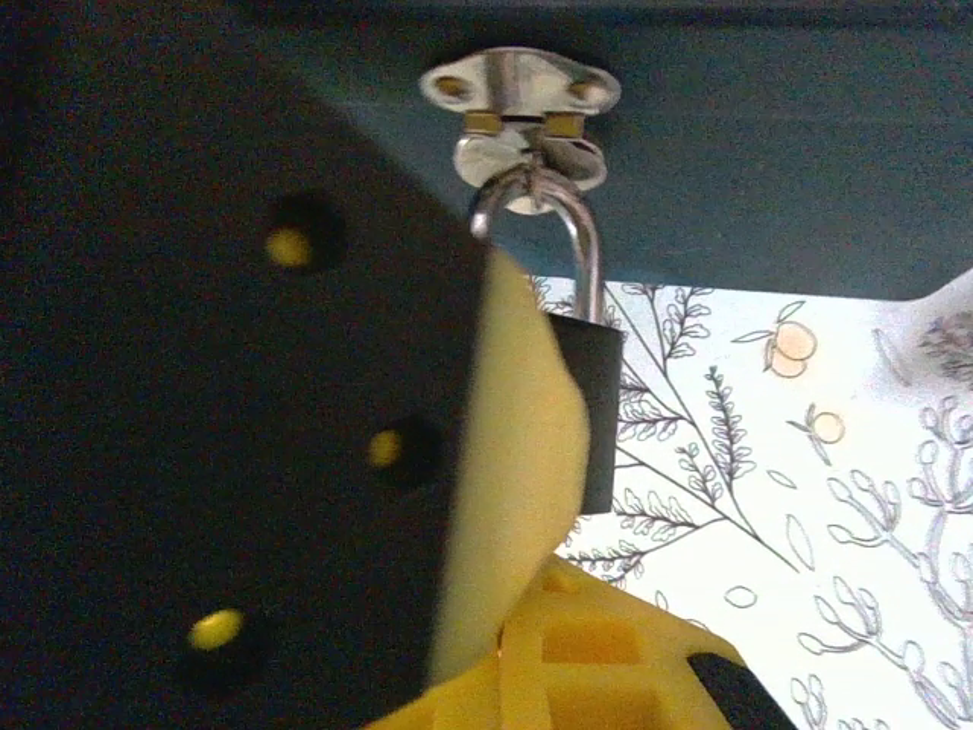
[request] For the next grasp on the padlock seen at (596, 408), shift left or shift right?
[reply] right
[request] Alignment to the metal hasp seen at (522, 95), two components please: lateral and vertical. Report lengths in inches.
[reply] 0.1 to the right, 2.8 up
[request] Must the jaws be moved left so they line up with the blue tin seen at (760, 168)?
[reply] Nope.
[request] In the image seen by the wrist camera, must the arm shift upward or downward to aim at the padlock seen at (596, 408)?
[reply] up
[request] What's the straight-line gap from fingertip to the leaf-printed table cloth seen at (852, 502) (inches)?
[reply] 3.3
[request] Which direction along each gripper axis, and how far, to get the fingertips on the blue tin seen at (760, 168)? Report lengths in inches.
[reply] 1.5 to the right, 2.4 up, 0.9 forward
